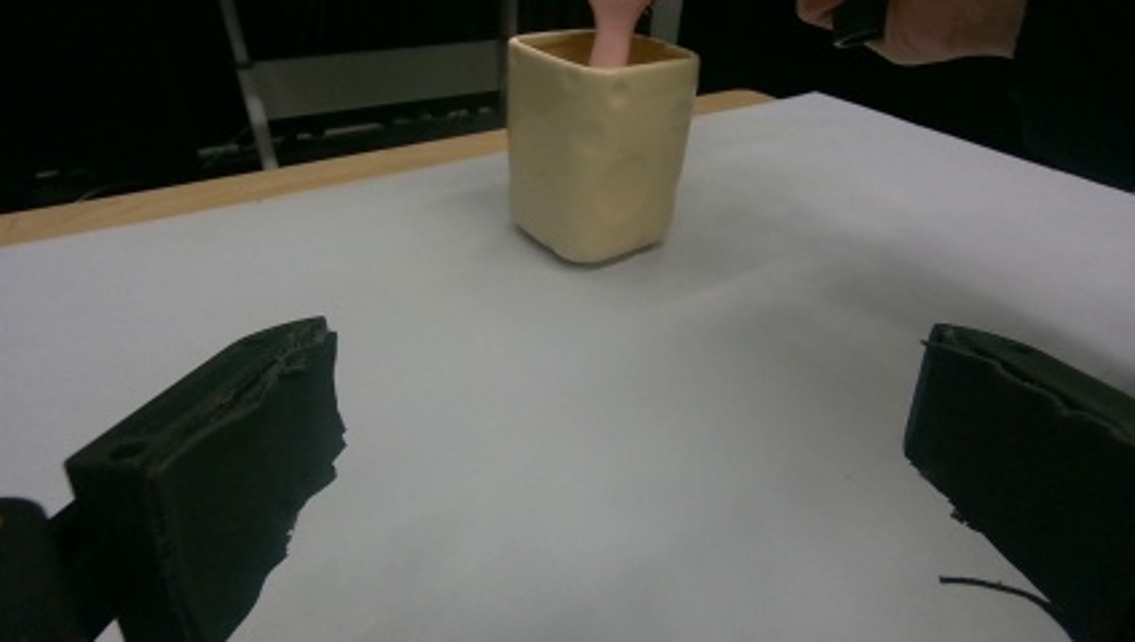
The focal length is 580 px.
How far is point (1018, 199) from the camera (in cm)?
45.2
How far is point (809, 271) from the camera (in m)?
0.350
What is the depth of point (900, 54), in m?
0.270
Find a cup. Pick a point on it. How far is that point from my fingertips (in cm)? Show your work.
Where the fingertips would meet: pixel (617, 360), depth ≈ 11.4 cm
Cup: pixel (598, 119), depth ≈ 28.2 cm
Ahead = object depth − fingertip depth = 28.2 − 11.4 = 16.8 cm
Right of the fingertips ≈ 0.5 cm
Down from the fingertips ≈ -10.6 cm
Distance = √(ahead² + right² + down²) = √(16.8² + 0.5² + (-10.6)²) = 19.9 cm
